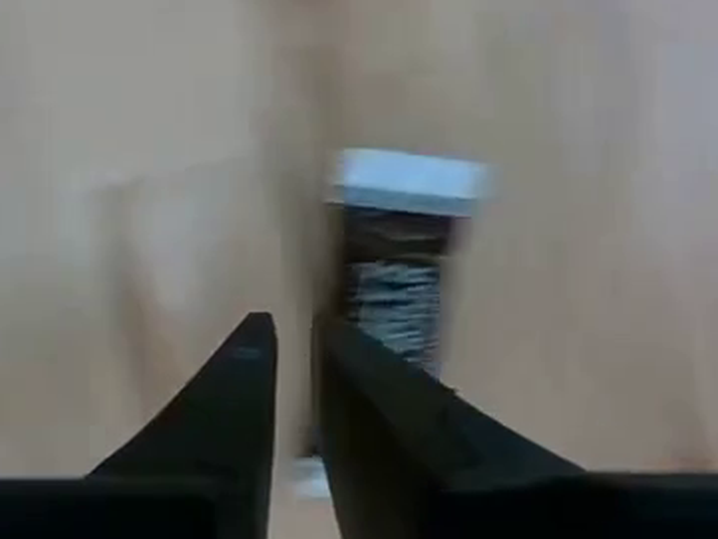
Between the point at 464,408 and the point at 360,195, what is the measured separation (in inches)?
3.23

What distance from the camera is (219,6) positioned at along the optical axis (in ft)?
0.490

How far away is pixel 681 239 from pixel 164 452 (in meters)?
0.148

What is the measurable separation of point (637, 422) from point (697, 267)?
40mm

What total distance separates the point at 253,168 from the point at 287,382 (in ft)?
0.172

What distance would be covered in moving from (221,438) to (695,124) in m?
0.150

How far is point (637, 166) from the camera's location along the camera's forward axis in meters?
0.168

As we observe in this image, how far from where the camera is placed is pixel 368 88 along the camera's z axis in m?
0.157

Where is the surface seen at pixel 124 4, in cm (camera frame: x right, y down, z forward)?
(-5.6, -6.3, 14.6)

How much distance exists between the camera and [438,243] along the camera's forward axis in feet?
0.512

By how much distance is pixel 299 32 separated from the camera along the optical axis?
0.153m

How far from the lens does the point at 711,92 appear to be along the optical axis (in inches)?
6.70

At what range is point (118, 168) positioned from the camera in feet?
0.484

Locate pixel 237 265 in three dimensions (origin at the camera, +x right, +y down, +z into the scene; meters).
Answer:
(-0.029, -0.001, 0.154)

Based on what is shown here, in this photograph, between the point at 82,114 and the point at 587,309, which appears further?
the point at 587,309

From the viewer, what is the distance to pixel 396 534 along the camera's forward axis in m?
0.073

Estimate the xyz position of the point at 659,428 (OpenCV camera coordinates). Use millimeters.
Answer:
(71, 38, 173)

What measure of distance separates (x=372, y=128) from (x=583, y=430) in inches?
3.51

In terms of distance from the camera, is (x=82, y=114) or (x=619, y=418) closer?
(x=82, y=114)

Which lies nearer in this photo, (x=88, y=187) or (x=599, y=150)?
(x=88, y=187)

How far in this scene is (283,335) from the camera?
15.7cm
